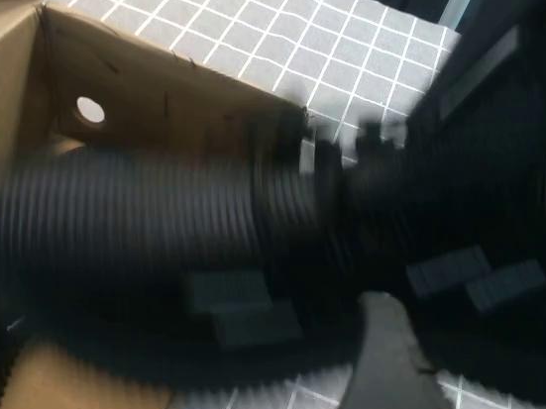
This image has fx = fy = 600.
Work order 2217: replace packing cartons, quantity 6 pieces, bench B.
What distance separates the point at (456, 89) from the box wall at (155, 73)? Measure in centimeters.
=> around 30.1 centimeters
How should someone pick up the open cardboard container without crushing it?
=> Support it gently from underneath.
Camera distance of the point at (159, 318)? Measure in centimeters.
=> around 17.7 centimeters
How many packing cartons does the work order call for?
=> The work order calls for 6 pieces.
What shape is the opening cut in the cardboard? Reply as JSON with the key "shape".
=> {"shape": "round"}
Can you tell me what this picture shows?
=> A blurry, dark ribbed object and other black parts are in front of an open brown cardboard box on a grey surface with a white grid pattern.
